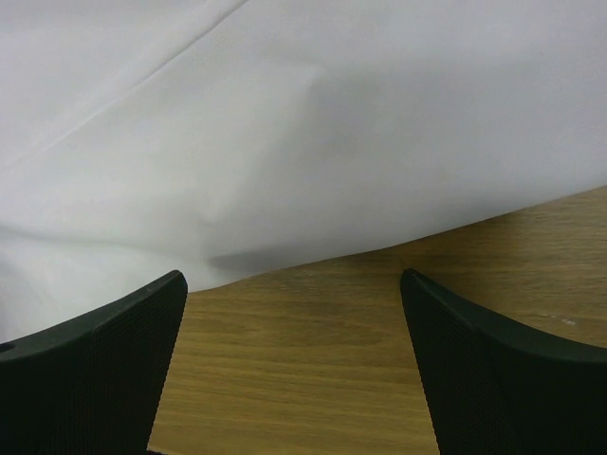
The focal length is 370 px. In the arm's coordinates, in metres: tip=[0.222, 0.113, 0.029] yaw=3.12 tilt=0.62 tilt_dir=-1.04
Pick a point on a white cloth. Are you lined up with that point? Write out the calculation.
White cloth: pixel (222, 141)
Going straight down, the gripper lands at: (305, 261)
Error right in the image ≈ -0.036 m
Error up in the image ≈ 0.051 m
Image right, in the arm's axes = (cos(yaw), sin(yaw)) = (cos(3.12), sin(3.12)) = (-1.000, 0.022)
Image up, in the arm's axes = (-sin(yaw), cos(yaw)) = (-0.022, -1.000)
Move = error right * image right + error up * image up = -0.036 * (-1.000, 0.022) + 0.051 * (-0.022, -1.000) = (0.035, -0.052) m
New position = tip + move = (0.222, 0.113) + (0.035, -0.052) = (0.257, 0.061) m
Length of the move = sqrt(0.035^2 + (-0.052)^2) = 0.063 m
Lined up (within 0.02 m)? 0.063 >= 0.02, so no
